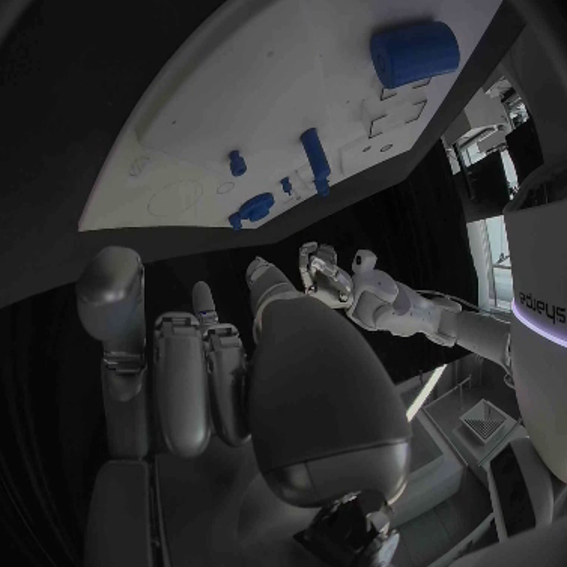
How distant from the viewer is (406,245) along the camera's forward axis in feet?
4.545

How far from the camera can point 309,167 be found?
0.275 m

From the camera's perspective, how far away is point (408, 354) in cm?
132.2

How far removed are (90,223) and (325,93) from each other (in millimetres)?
221

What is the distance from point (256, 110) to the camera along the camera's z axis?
0.393 ft

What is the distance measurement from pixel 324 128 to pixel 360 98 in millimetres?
48

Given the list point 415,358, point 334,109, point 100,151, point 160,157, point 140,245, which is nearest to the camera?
point 100,151

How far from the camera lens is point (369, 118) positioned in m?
0.175

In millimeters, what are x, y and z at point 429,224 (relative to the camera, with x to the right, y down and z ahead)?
(1098, -372, 1301)

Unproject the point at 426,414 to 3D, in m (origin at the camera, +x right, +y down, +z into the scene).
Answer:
(1.749, 1.176, 1.878)

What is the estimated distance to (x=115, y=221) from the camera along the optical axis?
15.7cm

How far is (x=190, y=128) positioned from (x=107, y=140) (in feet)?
0.190

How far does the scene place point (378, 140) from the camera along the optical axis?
256 mm

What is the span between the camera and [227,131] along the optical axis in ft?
0.413

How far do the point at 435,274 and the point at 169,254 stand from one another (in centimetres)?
168.8

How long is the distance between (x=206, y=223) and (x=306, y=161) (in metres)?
0.169

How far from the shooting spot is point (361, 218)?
1375mm

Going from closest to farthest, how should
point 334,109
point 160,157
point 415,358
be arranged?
point 160,157 → point 334,109 → point 415,358

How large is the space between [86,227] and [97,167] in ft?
0.216

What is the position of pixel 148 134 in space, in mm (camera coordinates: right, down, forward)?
(-74, -72, 88)

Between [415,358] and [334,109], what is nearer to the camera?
[334,109]

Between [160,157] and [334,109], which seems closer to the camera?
[160,157]
